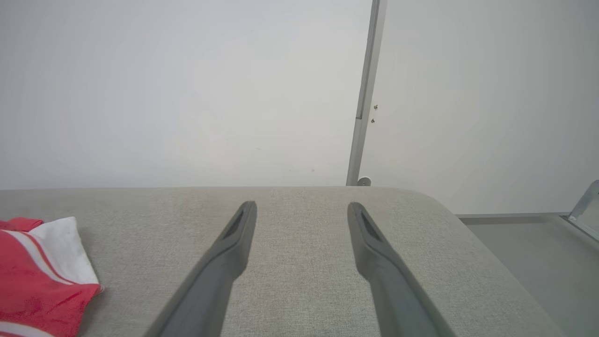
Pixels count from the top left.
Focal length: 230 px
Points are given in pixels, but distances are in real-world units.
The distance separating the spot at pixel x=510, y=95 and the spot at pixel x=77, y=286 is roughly 99.8 centimetres.
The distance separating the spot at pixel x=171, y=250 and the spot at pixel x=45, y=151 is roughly 55.7 centimetres.
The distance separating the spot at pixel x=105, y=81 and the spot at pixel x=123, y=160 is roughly 19.2 centimetres.
